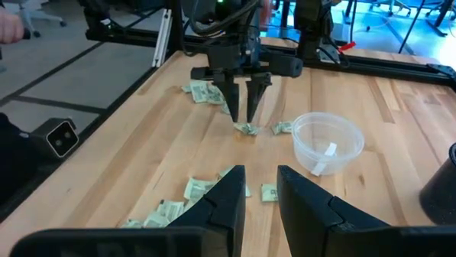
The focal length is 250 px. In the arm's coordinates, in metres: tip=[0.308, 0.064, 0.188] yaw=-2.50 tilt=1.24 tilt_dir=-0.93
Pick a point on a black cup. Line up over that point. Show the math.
Black cup: at (454, 196)
Going straight down, the gripper lands: below the image
Offset right in the image ≈ 0.242 m
Offset up in the image ≈ 0.108 m
Image right, in the arm's axes = (cos(yaw), sin(yaw)) = (cos(-2.50), sin(-2.50)) = (-0.801, -0.598)
Image up, in the arm's axes = (-sin(yaw), cos(yaw)) = (0.598, -0.801)
Move = offset right * image right + offset up * image up = 0.242 * (-0.801, -0.598) + 0.108 * (0.598, -0.801) = (-0.129, -0.231) m
Goal = tip + move = (0.308, 0.064) + (-0.129, -0.231) = (0.179, -0.167) m
Length of the move = sqrt((-0.129)^2 + (-0.231)^2) = 0.265 m
Already lined up (within 0.02 m)? 0.265 >= 0.02, so no
